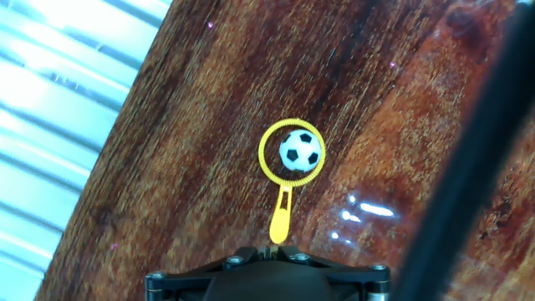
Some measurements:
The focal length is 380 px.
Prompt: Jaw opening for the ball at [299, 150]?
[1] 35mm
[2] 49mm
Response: [1] 35mm

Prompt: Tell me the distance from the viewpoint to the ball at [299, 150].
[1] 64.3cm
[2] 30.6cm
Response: [2] 30.6cm

